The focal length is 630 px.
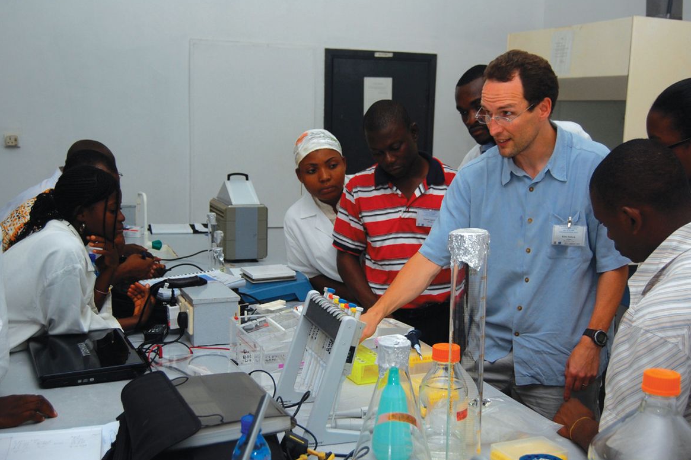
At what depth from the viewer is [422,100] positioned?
5083 millimetres

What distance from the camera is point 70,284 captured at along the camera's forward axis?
1.87 metres

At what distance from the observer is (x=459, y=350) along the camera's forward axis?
1184 millimetres

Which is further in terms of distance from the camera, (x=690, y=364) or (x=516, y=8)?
(x=516, y=8)

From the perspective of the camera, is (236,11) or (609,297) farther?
(236,11)

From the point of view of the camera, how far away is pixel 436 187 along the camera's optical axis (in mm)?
2395

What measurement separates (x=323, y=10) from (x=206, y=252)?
2.35 m

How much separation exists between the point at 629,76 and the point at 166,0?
305 centimetres

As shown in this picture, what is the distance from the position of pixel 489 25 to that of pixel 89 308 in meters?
4.26

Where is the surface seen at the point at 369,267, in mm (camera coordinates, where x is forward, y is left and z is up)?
(2440, -94, -144)

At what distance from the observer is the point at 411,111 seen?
507cm

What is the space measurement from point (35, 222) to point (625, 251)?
1.72 meters

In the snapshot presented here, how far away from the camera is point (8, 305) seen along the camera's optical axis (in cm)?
185

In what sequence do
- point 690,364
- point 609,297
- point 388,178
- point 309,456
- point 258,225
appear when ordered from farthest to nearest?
point 258,225 > point 388,178 > point 609,297 > point 309,456 > point 690,364

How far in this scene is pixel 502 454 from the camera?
123cm

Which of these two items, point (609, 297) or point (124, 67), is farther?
point (124, 67)

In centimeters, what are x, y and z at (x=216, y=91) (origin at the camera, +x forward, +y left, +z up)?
(459, 93, 100)

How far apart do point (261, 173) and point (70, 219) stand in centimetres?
277

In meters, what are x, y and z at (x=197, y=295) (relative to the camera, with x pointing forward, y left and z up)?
(2.01, 0.47, -0.21)

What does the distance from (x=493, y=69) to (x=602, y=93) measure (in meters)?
2.55

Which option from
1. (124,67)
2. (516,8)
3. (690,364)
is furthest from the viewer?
(516,8)

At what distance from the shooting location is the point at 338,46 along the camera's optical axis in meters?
4.84

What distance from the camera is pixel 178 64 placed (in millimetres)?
4511
